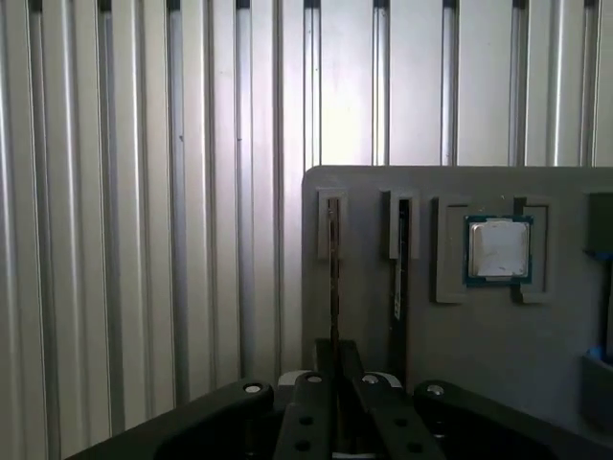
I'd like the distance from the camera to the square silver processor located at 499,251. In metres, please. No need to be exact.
0.20 meters.
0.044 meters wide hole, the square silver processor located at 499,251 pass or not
Yes.
